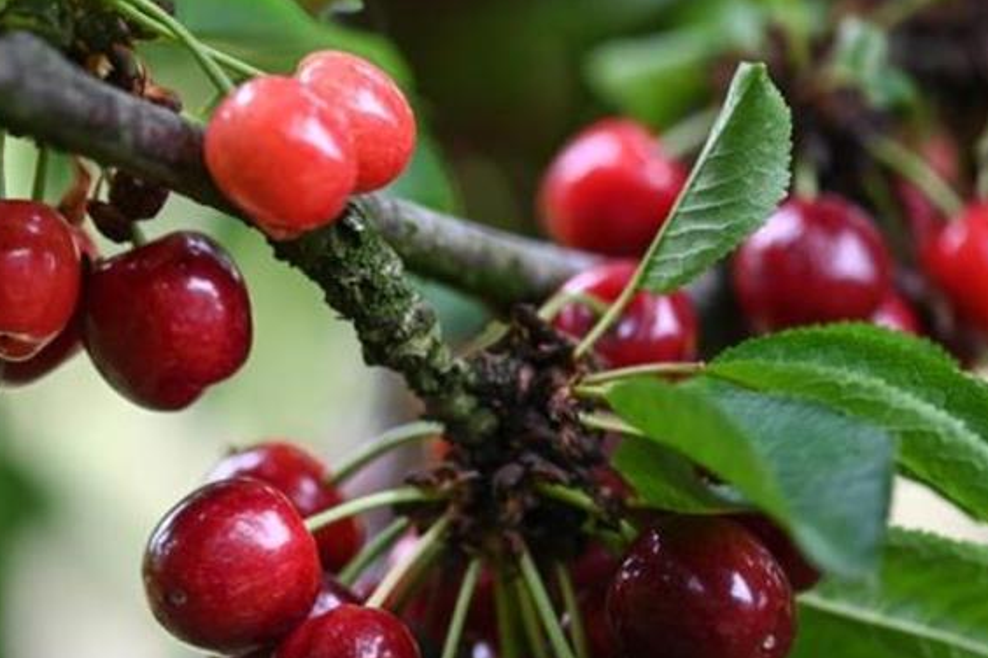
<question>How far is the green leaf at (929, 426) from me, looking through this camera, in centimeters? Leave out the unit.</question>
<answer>37.8</answer>
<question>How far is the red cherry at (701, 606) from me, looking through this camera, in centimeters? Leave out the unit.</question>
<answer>39.8</answer>
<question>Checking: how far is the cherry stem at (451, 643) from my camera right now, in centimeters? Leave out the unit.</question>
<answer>42.5</answer>
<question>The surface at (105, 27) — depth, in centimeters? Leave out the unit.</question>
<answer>38.9</answer>
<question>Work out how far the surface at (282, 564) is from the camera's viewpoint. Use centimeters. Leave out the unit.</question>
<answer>40.8</answer>
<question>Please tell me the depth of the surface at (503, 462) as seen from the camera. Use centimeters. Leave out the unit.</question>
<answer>42.8</answer>
